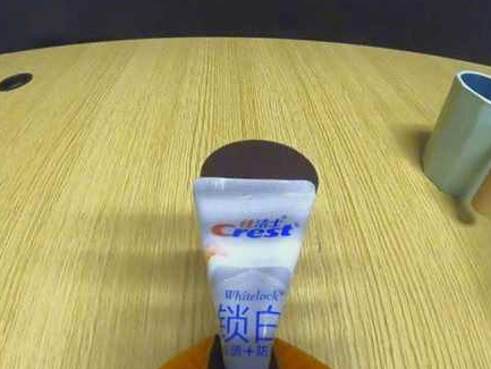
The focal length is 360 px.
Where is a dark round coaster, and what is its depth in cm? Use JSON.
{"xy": [260, 159], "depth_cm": 31.8}
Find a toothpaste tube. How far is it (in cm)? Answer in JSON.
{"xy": [252, 265], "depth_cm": 13.6}
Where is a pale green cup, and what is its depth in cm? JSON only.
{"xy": [474, 130], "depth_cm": 25.0}
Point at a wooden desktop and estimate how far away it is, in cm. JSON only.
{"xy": [27, 229], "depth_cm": 24.6}
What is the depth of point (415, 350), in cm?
18.9
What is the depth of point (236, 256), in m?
0.137
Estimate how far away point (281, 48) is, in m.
0.532
